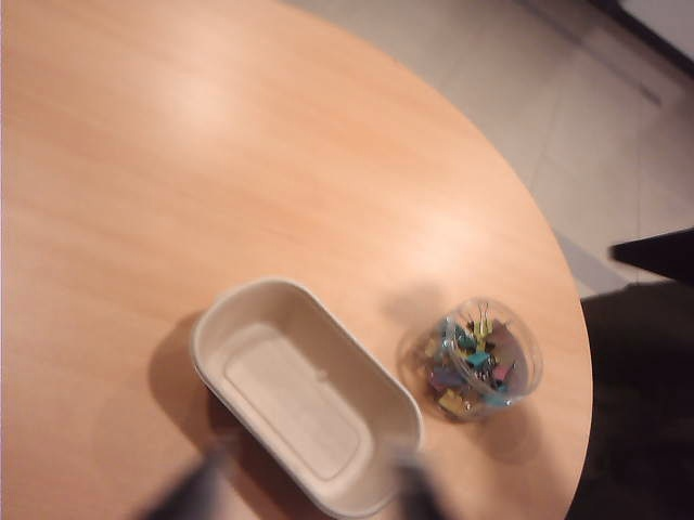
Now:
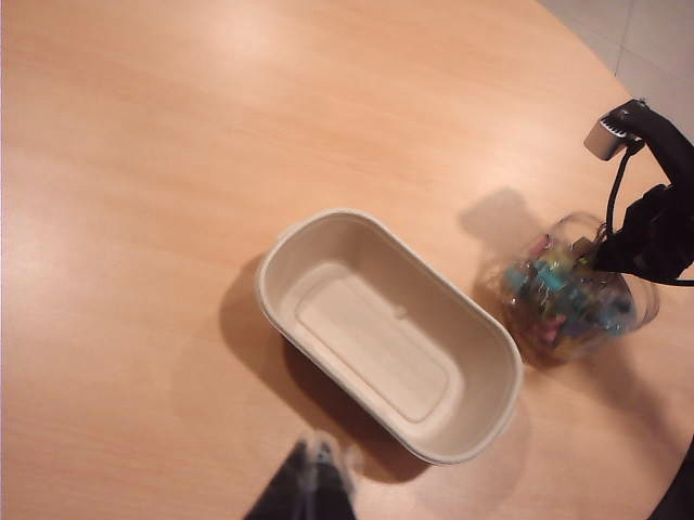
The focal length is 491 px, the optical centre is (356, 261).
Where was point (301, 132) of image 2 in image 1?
[249, 204]
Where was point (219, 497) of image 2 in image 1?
out of view
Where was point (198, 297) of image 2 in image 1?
[132, 347]
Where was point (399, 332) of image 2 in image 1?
[319, 394]
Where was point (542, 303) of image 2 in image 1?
[447, 377]
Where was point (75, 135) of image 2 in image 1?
[32, 184]
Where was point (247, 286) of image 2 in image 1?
[181, 341]
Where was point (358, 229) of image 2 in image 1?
[291, 296]
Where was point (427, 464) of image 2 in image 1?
[333, 518]
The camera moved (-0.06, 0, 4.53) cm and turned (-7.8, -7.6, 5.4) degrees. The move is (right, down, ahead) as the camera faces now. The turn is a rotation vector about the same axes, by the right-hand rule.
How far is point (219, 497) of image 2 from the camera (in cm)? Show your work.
Same point in image 1: out of view, so can't triangulate
Depth by eye ≈ 30.0 cm
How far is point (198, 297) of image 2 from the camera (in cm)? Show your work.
Same point in image 1: (132, 347)
Lens distortion: small
Corrected for the turn = (132, 347) rotated by (7.8, 7.6, -5.4) degrees = (215, 293)
Shift in x = 215 − 198 = 17 px
Pixels from centre = 215 − 356 = -141 px
Depth = (focal length × move right − pixels from centre × move ahead) / shift = (491 × (-0.06) − (-141) × 4.53) / 17 = (-29.46 − (-638.73)) / 17 = 609.27 / 17 = 35.8 cm
